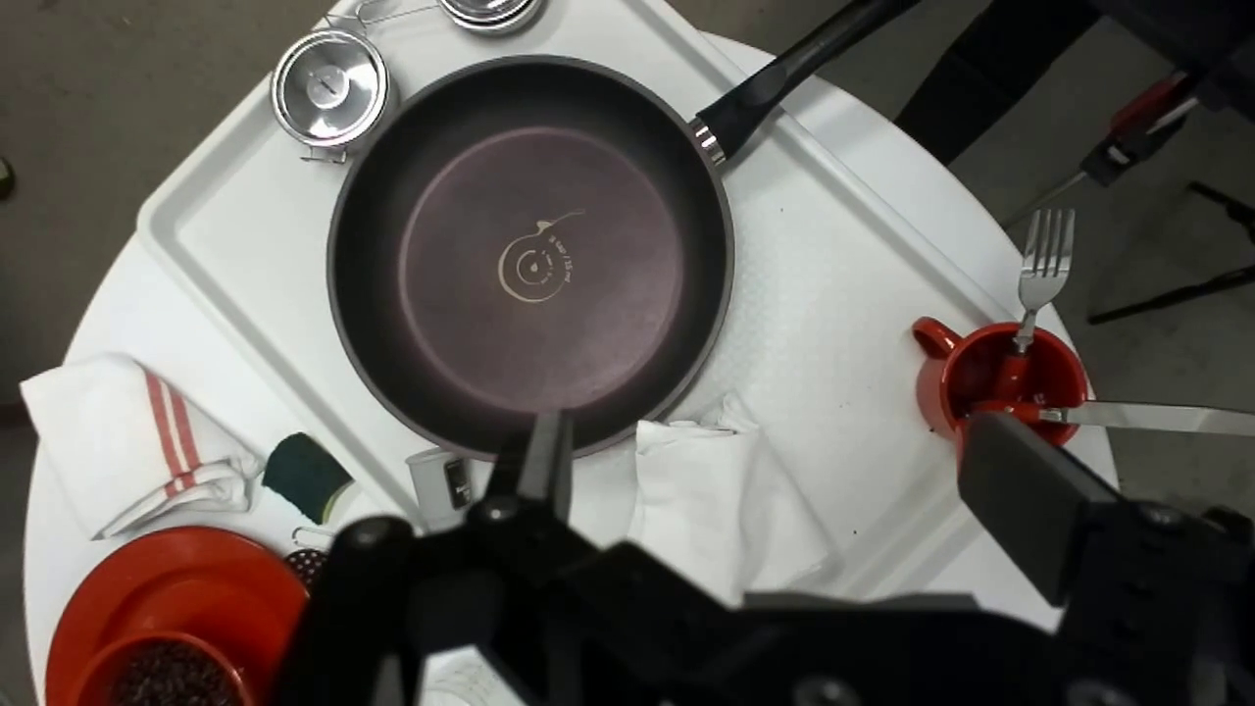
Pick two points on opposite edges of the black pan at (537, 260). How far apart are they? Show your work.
Actual span ≈ 27.6 cm
Edges: (439, 81), (733, 255)
Apparent span = √((733 − 439)² + (255 − 81)²) = 342 px
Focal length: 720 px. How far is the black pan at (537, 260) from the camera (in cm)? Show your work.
Depth = focal length × actual span / apparent span = 720 × 27.6 / 342 = 58.1 cm
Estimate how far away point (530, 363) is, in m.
0.603
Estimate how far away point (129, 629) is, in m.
0.634
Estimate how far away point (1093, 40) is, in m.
1.281
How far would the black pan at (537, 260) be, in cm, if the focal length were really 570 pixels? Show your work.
Depth = focal length × actual span / apparent span = 570 × 27.6 / 342 = 46.0 cm
